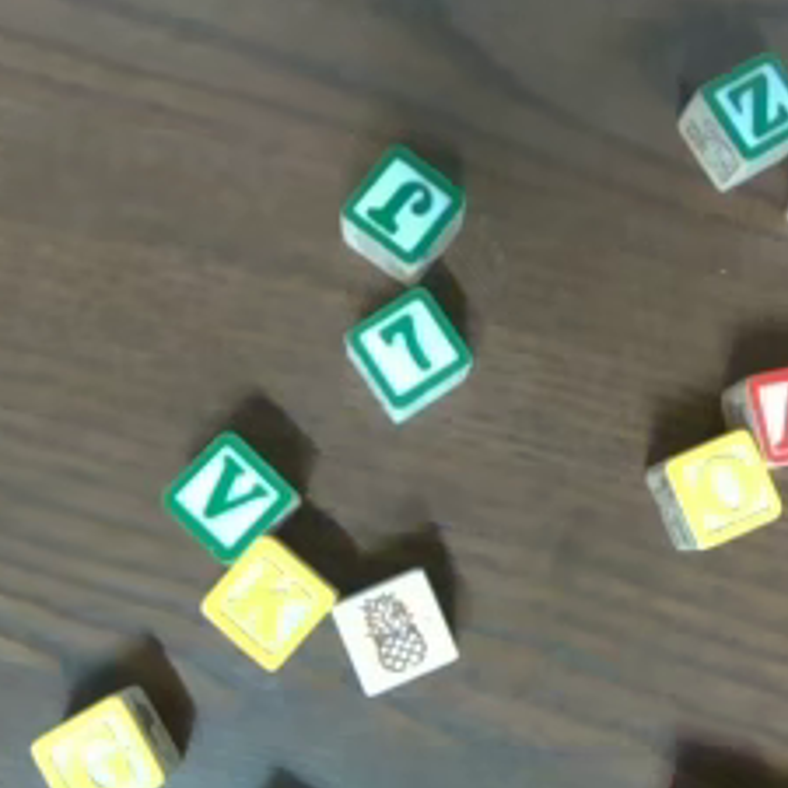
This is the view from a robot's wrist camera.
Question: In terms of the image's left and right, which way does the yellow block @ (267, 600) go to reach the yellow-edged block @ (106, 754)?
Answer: Left.

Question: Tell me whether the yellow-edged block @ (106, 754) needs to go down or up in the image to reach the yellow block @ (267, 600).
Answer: Up.

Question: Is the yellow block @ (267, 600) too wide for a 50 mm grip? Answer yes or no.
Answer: No.

